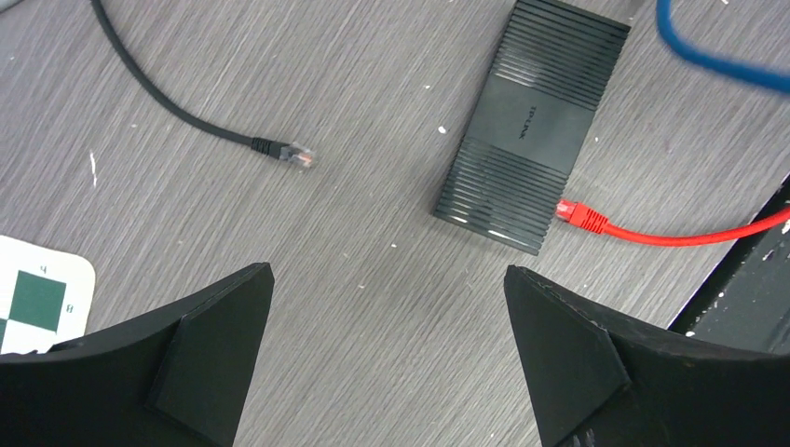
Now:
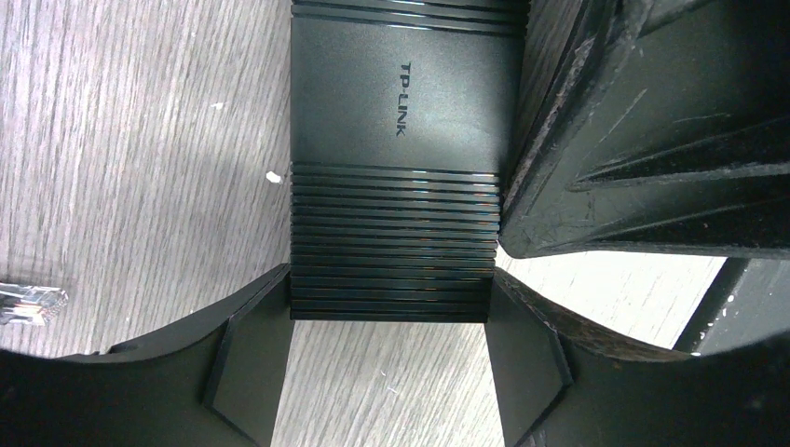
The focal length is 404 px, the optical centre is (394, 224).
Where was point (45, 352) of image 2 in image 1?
[286, 193]
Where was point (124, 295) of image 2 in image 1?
[340, 173]
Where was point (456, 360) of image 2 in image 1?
hidden
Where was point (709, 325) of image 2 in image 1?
[703, 312]
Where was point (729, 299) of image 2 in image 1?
[720, 295]
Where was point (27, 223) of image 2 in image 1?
[313, 121]
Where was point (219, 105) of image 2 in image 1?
[427, 86]
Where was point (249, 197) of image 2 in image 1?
[425, 137]
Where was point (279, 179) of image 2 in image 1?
[445, 131]
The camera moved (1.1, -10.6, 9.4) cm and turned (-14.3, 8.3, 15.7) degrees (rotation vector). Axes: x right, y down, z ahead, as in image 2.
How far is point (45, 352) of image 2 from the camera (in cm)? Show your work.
Same point in image 1: (286, 193)
Lens distortion: small
Corrected for the turn = (286, 193) rotated by (14.3, -8.3, -15.7) degrees = (195, 127)
Parallax in y = 127 - 352 = -225 px
Pixels from centre = 127 - 224 = -97 px
Depth = (focal length * move down - pixels from centre * move ahead) / parallax = (404 * (-10.6) - (-97) * 9.4) / (-225) = (-4282.4 - (-911.8)) / (-225) = -3370.6 / (-225) = 15.0 cm
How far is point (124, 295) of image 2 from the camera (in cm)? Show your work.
Same point in image 1: (340, 173)
Lens distortion: small
Corrected for the turn = (340, 173) rotated by (14.3, -8.3, -15.7) degrees = (246, 90)
Parallax in y = 90 - 295 = -205 px
Pixels from centre = 90 - 224 = -134 px
Depth = (focal length * move down - pixels from centre * move ahead) / parallax = (404 * (-10.6) - (-134) * 9.4) / (-205) = (-4282.4 - (-1259.6)) / (-205) = -3022.8 / (-205) = 14.7 cm
